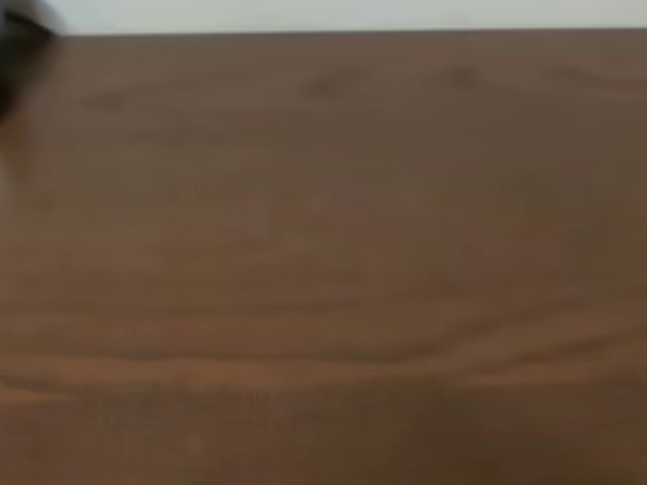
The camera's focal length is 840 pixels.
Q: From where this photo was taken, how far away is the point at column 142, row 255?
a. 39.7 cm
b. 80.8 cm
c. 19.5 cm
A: a
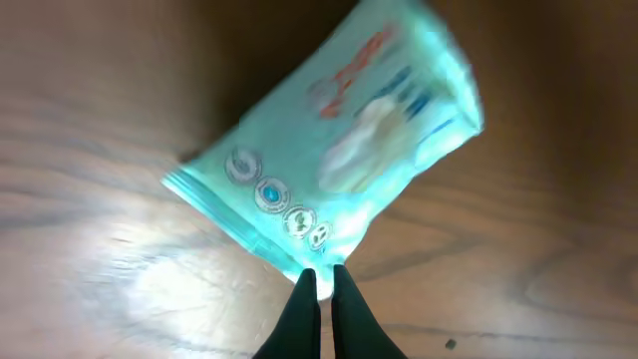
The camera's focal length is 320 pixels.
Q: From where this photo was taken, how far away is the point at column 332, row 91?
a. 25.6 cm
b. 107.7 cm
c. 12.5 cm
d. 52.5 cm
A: c
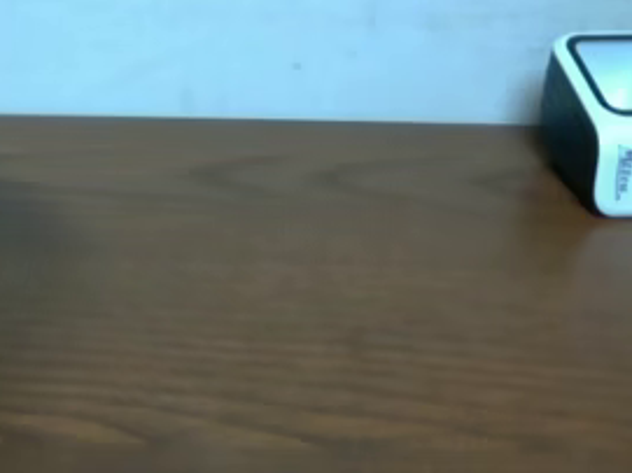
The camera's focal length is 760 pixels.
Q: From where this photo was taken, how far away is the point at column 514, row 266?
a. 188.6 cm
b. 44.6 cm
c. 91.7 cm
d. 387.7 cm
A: b
